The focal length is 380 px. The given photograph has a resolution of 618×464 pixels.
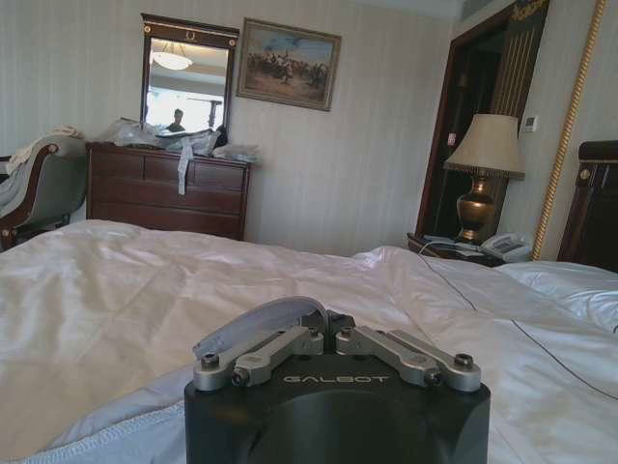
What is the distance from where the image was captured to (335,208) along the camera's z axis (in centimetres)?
347.6

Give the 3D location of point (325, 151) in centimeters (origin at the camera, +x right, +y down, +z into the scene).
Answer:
(18.8, -73.3, 336.3)

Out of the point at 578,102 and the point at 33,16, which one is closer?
the point at 578,102

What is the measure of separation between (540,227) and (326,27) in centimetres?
231.2

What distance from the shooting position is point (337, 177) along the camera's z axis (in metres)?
3.421

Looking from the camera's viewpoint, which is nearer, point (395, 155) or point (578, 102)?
point (578, 102)

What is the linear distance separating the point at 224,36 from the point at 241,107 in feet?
1.844

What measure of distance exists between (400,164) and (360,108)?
2.030 ft

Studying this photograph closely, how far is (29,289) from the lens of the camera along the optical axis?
78.1cm

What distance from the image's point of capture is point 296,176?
338.0cm

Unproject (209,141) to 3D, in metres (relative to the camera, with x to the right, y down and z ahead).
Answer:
(-0.717, -0.692, 2.836)

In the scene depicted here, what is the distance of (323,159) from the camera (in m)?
3.376

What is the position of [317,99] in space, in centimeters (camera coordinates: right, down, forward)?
(10.8, -116.0, 325.5)

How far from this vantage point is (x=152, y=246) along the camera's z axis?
1.230 metres

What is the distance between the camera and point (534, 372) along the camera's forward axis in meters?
0.613

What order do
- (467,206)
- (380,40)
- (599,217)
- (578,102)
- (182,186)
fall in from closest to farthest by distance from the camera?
1. (599,217)
2. (578,102)
3. (467,206)
4. (182,186)
5. (380,40)

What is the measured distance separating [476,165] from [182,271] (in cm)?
167.3

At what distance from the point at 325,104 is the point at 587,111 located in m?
1.963

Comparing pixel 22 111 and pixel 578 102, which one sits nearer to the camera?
pixel 578 102

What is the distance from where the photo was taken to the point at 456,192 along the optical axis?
333.9 cm

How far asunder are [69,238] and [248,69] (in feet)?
7.962

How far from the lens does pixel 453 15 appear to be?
3.239 meters

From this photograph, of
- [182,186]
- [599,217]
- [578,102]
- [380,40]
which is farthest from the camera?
[380,40]
